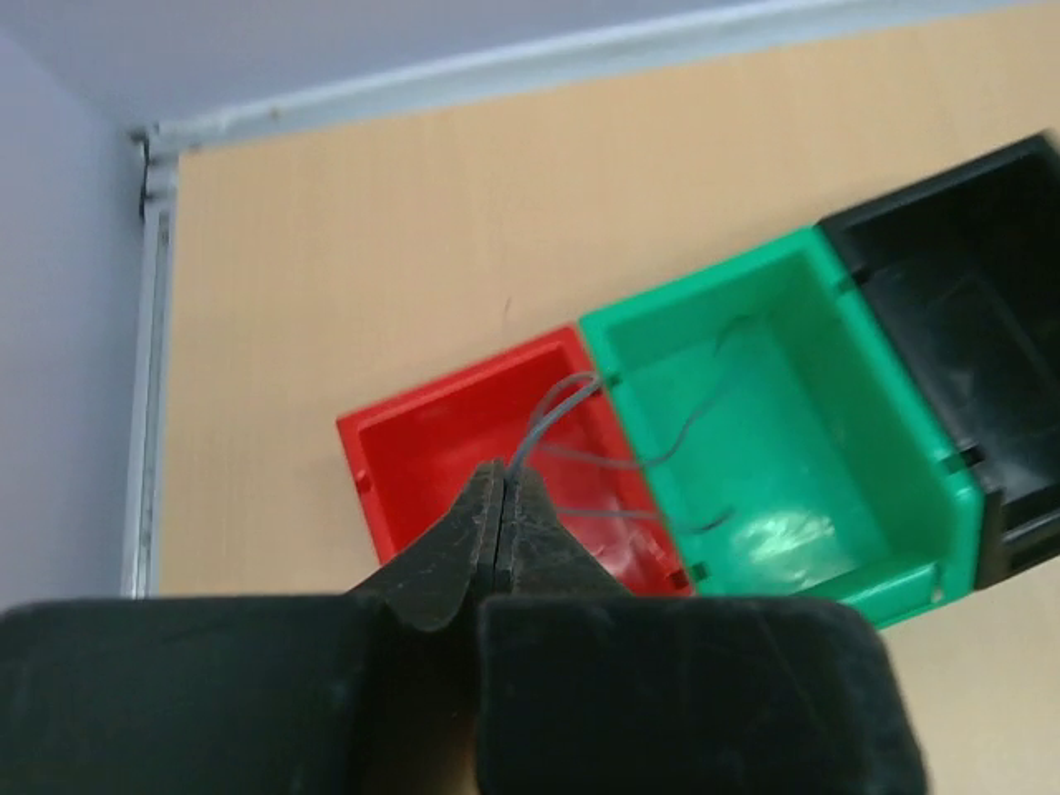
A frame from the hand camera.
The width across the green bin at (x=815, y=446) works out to 120 millimetres.
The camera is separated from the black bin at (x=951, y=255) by 356 millimetres.
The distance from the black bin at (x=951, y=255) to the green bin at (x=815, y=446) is 132 millimetres.
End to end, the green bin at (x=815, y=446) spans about 176 millimetres.
